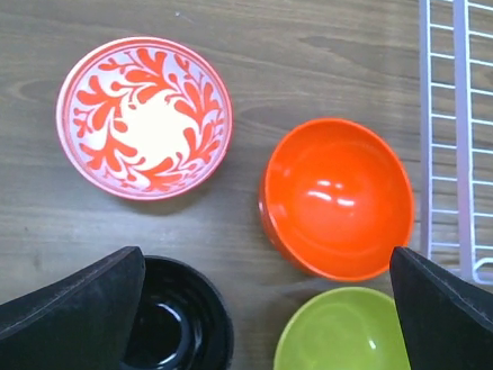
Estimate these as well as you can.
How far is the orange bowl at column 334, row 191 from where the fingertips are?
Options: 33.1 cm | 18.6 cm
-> 18.6 cm
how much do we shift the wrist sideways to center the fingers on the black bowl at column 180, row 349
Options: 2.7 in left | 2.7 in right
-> 2.7 in left
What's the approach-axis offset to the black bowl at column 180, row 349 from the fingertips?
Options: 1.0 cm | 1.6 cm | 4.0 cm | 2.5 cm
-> 4.0 cm
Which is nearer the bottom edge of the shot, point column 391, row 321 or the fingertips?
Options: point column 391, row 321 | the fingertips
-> point column 391, row 321
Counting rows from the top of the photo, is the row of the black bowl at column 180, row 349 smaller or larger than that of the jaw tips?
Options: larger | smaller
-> larger
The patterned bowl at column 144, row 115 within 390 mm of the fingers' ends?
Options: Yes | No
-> Yes
